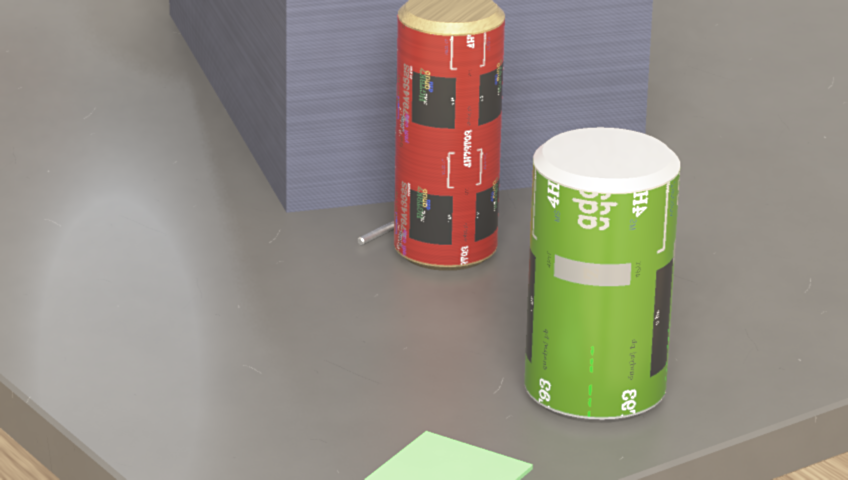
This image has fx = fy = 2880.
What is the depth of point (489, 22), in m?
1.407
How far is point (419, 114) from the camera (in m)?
1.421
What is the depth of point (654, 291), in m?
1.294
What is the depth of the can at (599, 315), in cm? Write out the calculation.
Actual span ≈ 13.4 cm
Edges: (596, 422), (607, 128)
Span in pixels = √((607 − 596)² + (422 − 128)²) = 294 px
Depth = focal length × actual span ÷ span in pixels = 2880 × 13.4 ÷ 294 = 131.3 cm
